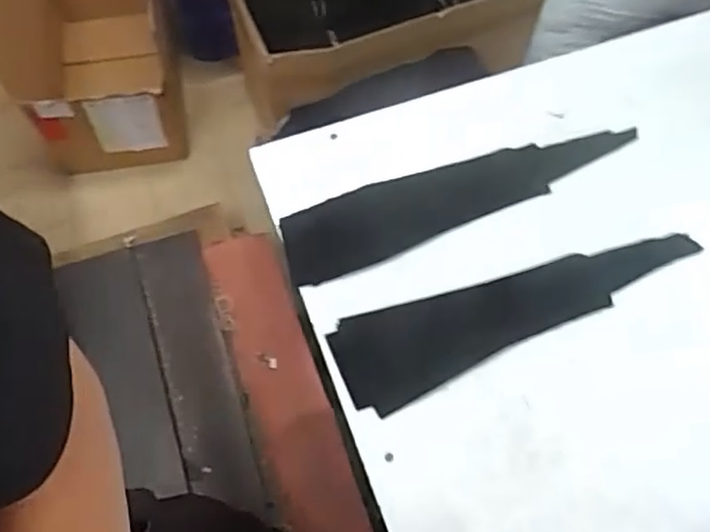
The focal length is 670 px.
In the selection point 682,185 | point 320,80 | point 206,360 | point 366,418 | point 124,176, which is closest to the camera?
point 366,418

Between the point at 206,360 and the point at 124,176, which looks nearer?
the point at 206,360

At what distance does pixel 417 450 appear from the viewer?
0.752m

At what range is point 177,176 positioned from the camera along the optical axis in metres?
1.743

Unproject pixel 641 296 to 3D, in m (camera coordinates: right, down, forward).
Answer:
(0.350, 0.038, 0.819)

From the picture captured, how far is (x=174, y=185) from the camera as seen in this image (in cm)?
173.6

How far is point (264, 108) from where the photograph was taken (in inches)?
53.41

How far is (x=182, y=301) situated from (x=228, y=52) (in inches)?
28.48

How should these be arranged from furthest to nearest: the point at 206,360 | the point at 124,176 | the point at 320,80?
the point at 124,176 → the point at 206,360 → the point at 320,80

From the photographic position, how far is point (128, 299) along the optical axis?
4.908ft

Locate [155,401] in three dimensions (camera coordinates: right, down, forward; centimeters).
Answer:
(-41.6, 28.4, 139.9)

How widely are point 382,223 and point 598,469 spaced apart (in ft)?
1.258

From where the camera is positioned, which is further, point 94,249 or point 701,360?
point 94,249

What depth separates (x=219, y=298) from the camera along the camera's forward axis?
1508 millimetres

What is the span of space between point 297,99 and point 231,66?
0.580 meters

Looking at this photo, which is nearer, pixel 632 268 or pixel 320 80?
pixel 632 268

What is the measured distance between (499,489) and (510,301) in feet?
0.731

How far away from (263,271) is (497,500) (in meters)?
0.910

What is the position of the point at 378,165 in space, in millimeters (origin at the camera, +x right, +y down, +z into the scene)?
(31, -133, 889)

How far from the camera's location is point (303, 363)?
1.448 metres

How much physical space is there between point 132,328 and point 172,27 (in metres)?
0.855

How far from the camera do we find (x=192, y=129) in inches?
70.03

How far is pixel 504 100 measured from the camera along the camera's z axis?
36.25 inches
